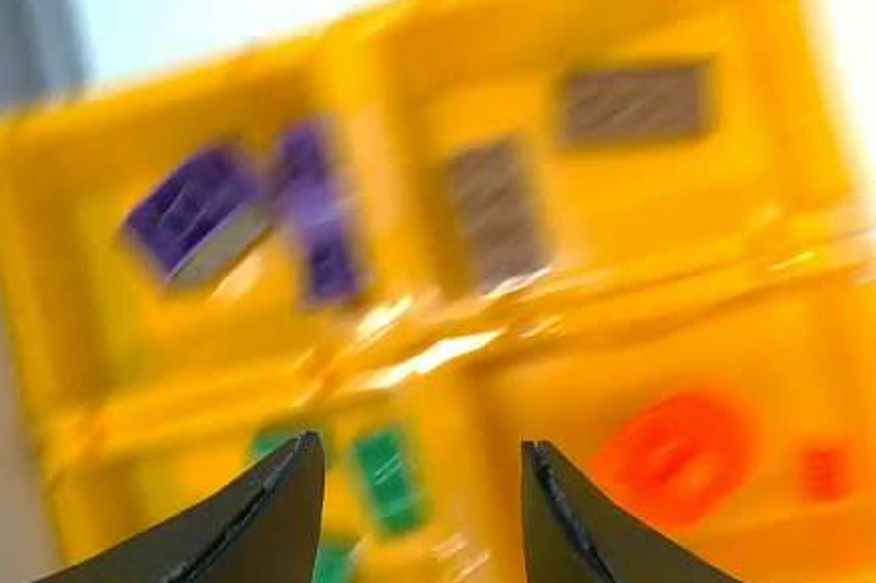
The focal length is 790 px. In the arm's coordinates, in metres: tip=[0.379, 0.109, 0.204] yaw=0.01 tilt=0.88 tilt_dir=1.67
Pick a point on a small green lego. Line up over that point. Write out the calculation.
Small green lego: at (383, 465)
Where the gripper would land: (476, 409)
Gap right in the picture ≈ -0.043 m
Gap up in the picture ≈ -0.028 m
Picture right, in the arm's axes = (cos(yaw), sin(yaw)) = (cos(0.01), sin(0.01)) = (1.000, 0.010)
Picture up, in the arm's axes = (-sin(yaw), cos(yaw)) = (-0.010, 1.000)
Move = gap right × picture right + gap up × picture up = -0.043 × (1.000, 0.010) + (-0.028) × (-0.010, 1.000) = (-0.043, -0.028) m
Goal = tip + move = (0.379, 0.109) + (-0.043, -0.028) = (0.336, 0.081) m
Distance to move = √((-0.043)² + (-0.028)²) = 0.051 m
Lined up before the move (within 0.02 m)? 0.051 ≥ 0.02, so no
